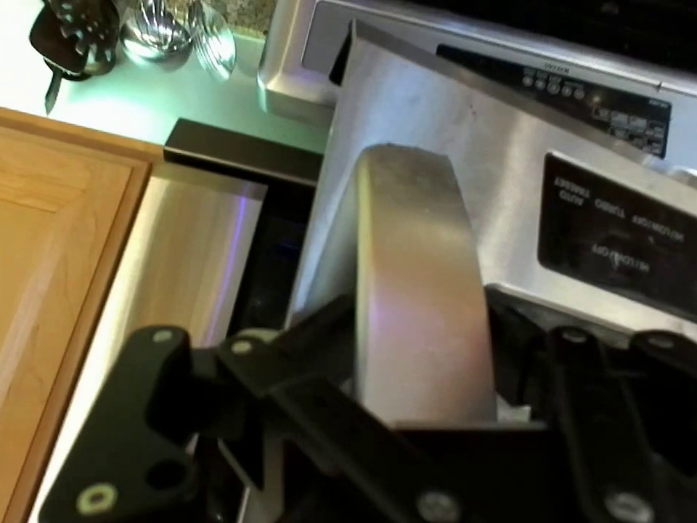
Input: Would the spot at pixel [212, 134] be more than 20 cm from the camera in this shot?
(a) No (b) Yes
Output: (b)
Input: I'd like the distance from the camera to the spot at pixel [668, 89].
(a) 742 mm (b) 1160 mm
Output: (a)
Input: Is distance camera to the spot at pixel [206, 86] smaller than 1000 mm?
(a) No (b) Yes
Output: (b)
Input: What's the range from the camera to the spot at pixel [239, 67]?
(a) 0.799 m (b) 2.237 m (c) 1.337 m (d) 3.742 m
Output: (a)
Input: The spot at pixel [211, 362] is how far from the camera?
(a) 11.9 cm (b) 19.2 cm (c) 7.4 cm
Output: (a)
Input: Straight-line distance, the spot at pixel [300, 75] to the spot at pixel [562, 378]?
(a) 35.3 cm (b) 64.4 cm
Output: (b)
